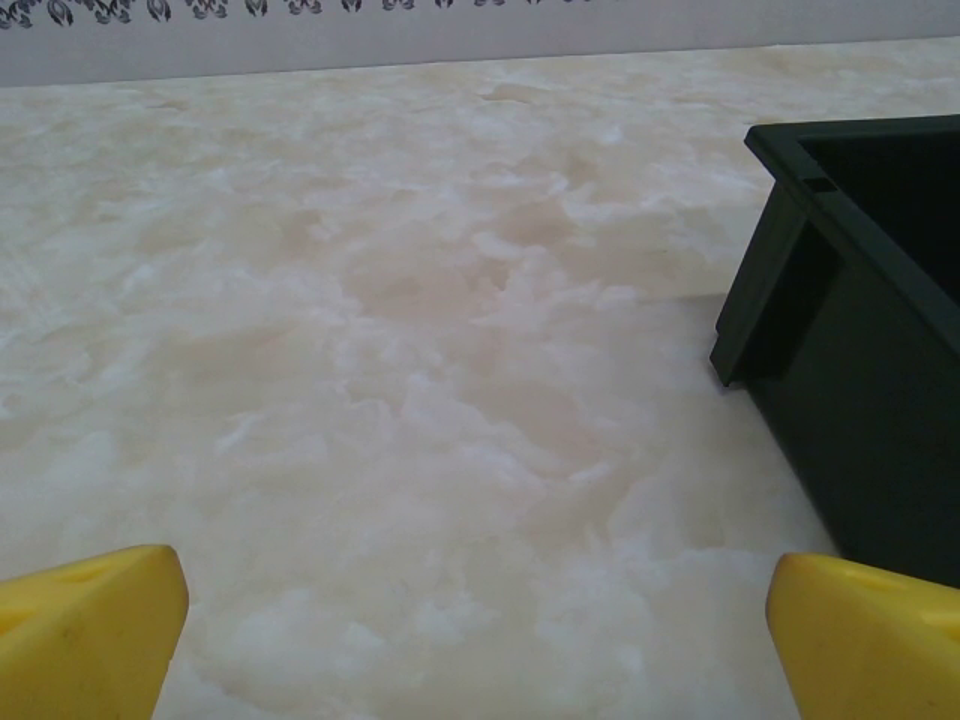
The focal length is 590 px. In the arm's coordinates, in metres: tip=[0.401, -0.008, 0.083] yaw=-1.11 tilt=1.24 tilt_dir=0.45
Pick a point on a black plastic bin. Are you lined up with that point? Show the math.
Black plastic bin: pixel (837, 326)
Spot straight below the gripper: (469, 706)
Offset right in the picture ≈ 0.095 m
Offset up in the picture ≈ 0.075 m
Picture right, in the arm's axes = (cos(yaw), sin(yaw)) = (cos(-1.11), sin(-1.11)) = (0.445, -0.896)
Picture up, in the arm's axes = (-sin(yaw), cos(yaw)) = (0.896, 0.445)
Move = offset right × picture right + offset up × picture up = 0.095 × (0.445, -0.896) + 0.075 × (0.896, 0.445) = (0.109, -0.052) m
New position = tip + move = (0.401, -0.008) + (0.109, -0.052) = (0.510, -0.060) m
Distance to move = √(0.109² + (-0.052)²) = 0.121 m
Lined up (within 0.02 m)? 0.121 ≥ 0.02, so no
